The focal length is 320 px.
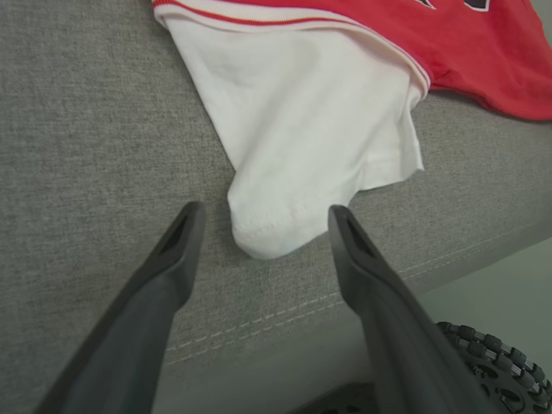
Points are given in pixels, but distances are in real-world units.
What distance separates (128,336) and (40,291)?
53 millimetres

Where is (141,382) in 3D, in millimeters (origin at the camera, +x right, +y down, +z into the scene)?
(-27, 36, 63)

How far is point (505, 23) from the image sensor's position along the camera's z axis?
0.823 ft

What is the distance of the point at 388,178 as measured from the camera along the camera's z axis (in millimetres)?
167

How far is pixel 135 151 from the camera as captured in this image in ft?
0.362

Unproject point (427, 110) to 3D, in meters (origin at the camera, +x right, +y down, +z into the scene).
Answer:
(0.092, -0.059, 0.195)

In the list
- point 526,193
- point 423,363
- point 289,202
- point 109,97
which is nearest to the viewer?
point 423,363

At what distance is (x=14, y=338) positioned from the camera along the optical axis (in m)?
0.090

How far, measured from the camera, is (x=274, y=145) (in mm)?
133

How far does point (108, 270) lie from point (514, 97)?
29.4cm

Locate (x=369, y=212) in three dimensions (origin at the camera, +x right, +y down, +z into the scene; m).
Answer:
(0.048, 0.003, 0.166)

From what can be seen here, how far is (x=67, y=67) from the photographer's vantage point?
0.336 ft

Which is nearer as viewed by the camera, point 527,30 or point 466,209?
point 466,209

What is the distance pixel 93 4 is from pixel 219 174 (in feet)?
0.259

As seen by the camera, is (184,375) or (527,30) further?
(527,30)

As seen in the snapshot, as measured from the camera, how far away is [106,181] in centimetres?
10.5

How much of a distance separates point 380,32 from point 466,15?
0.110 metres

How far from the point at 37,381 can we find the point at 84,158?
0.073 meters

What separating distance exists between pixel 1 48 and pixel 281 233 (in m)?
0.117

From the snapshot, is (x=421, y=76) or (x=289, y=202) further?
(x=421, y=76)

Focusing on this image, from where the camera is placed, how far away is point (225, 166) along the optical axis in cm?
12.8

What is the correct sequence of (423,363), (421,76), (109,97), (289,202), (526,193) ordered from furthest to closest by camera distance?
1. (526,193)
2. (421,76)
3. (289,202)
4. (109,97)
5. (423,363)

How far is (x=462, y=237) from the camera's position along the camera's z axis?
21.3 cm
